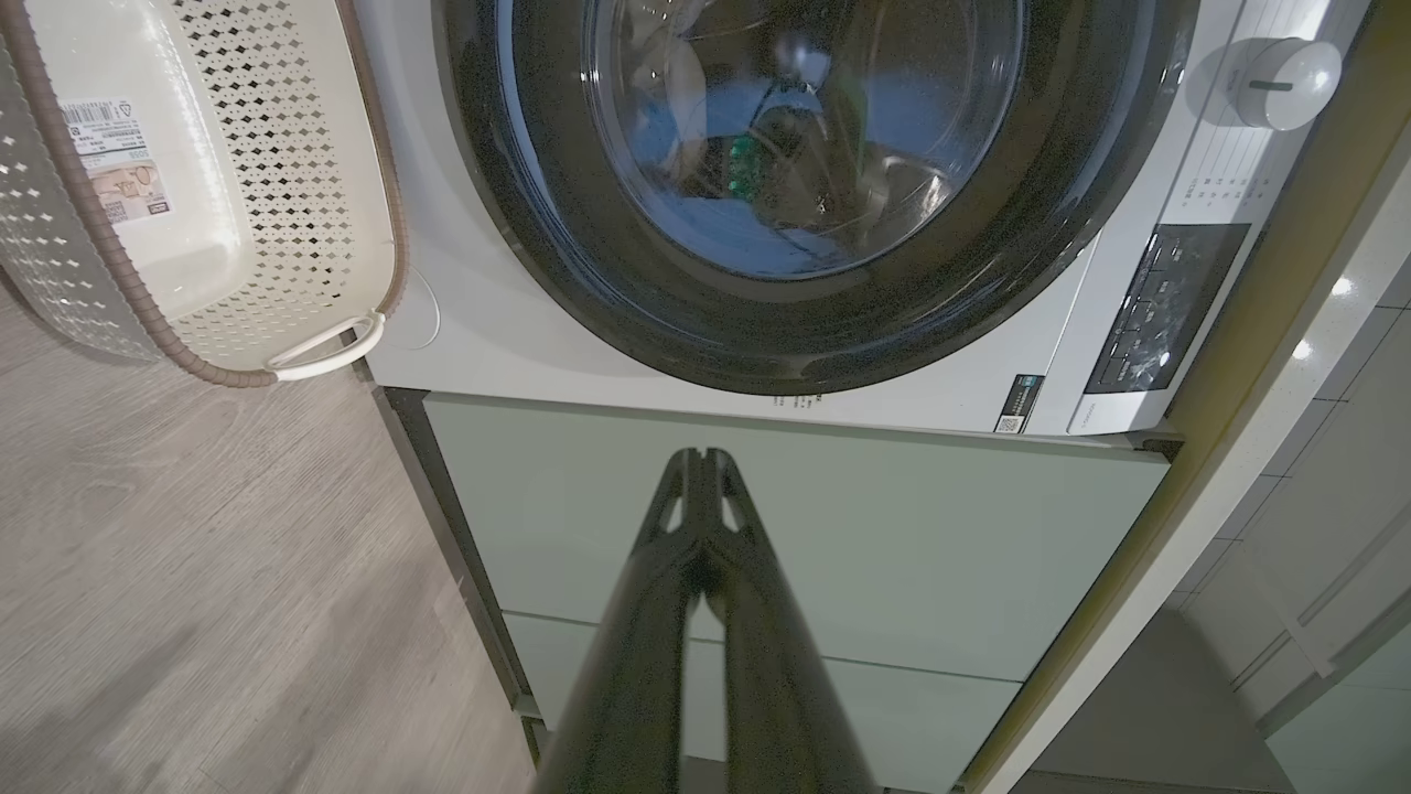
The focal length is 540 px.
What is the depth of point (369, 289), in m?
0.465
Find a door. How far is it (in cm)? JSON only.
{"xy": [661, 330], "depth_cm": 46.3}
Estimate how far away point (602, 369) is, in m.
0.546
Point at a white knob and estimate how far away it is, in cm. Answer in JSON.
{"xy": [1285, 82], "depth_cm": 32.2}
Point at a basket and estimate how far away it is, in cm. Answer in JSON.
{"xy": [276, 165], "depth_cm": 44.9}
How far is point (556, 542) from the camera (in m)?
0.725
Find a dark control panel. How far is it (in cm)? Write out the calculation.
Location: (1169, 309)
Edge pixels: (1127, 392), (1203, 225)
Apparent size = √((1203 - 1127)² + (392 - 225)²) = 183 px
Real size ≈ 14.4 cm
Depth = focal length · real size / apparent size = 540 · 14.4 / 183 = 42.5 cm
